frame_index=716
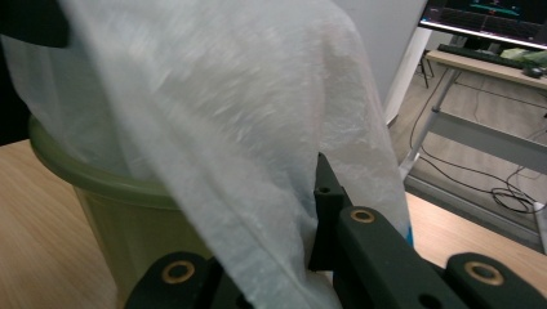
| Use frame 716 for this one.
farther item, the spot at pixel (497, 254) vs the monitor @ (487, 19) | the monitor @ (487, 19) |
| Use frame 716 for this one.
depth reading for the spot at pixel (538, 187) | 1.8 meters |
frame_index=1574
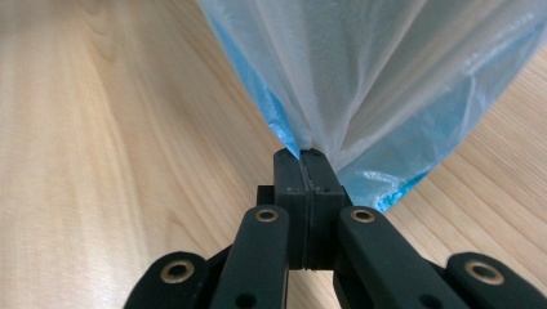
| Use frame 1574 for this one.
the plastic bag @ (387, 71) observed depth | 0.1 meters |
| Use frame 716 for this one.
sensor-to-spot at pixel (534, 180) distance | 1.9 meters |
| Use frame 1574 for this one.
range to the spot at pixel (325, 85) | 0.1 meters |
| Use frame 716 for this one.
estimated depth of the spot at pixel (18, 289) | 0.3 meters |
